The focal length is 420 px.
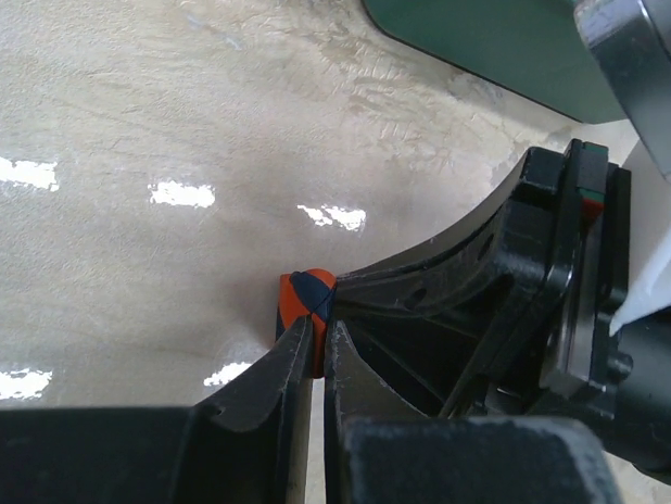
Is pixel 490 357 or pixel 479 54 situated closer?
pixel 490 357

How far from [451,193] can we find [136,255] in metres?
0.17

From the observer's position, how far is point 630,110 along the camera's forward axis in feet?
0.23

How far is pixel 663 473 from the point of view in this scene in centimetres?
11.3

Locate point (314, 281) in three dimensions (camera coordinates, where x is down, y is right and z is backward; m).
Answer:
(0.010, -0.007, -0.140)

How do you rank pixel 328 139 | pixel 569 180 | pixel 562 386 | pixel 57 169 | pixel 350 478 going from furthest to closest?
pixel 328 139, pixel 57 169, pixel 569 180, pixel 562 386, pixel 350 478

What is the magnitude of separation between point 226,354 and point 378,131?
0.441ft

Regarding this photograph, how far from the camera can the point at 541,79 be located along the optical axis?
243 millimetres

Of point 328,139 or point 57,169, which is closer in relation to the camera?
point 57,169

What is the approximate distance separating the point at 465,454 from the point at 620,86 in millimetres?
68

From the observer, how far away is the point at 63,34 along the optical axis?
15.8 centimetres

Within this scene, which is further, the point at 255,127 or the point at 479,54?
the point at 479,54

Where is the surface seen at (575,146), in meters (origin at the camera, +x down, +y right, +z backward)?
(-0.031, 0.070, -0.121)

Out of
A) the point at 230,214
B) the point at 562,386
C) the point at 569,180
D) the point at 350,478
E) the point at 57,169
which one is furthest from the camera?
the point at 230,214

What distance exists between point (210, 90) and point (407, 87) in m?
0.11

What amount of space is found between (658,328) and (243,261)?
0.496ft

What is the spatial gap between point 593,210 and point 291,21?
160 millimetres

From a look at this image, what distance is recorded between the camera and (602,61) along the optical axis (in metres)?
0.07

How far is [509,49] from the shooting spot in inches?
8.41

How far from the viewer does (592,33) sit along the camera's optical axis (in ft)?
0.22

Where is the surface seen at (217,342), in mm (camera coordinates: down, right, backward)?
(40, -52, -186)

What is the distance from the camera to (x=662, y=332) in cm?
10.7

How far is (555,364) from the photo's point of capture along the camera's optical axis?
0.277 ft
